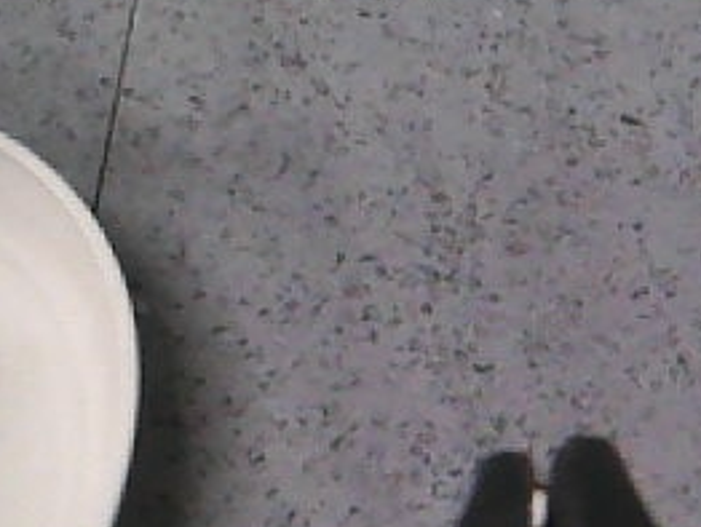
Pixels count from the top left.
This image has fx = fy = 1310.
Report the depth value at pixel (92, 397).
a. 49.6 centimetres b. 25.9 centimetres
b. 25.9 centimetres
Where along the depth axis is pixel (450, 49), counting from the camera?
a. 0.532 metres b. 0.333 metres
b. 0.333 metres
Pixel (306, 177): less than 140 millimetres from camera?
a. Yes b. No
b. No
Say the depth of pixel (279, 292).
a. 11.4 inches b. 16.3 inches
a. 11.4 inches
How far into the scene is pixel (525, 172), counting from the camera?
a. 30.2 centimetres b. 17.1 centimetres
a. 30.2 centimetres
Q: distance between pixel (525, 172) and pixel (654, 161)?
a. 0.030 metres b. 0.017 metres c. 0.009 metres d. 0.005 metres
a. 0.030 metres
